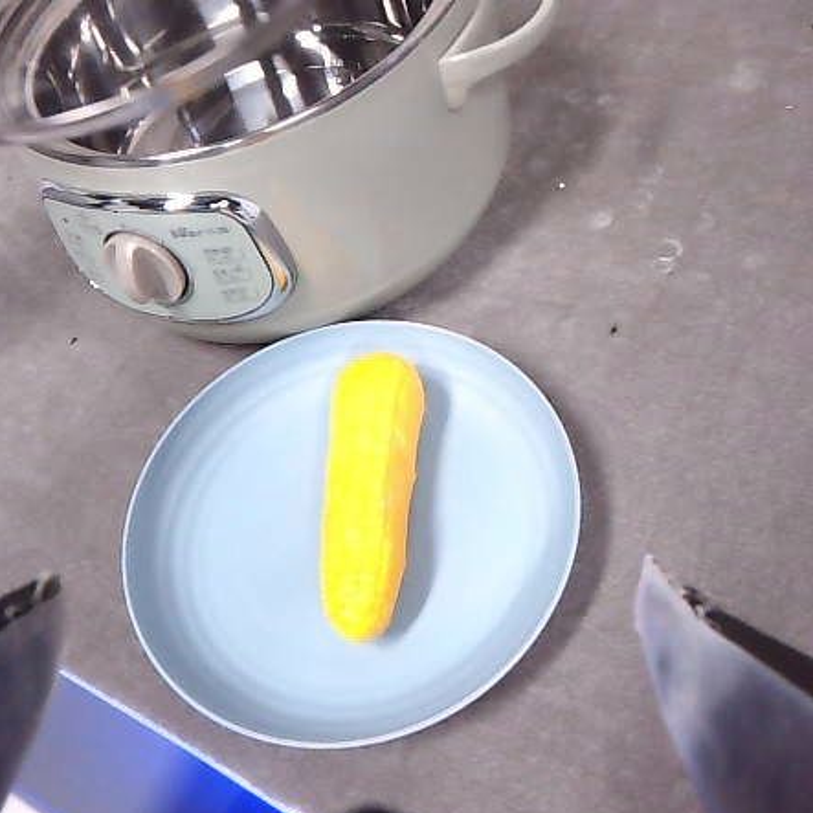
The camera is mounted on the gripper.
How much space is there between your fingertips and the lid (cm)? Reply in plain English.
44.3 cm.
How much space is there between your fingertips and the light-blue plate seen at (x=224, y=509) (cm)? Reply in plain English.
27.0 cm.
How much space is there between your fingertips and the corn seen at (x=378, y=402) (cm)? Reply in plain English.
23.5 cm.
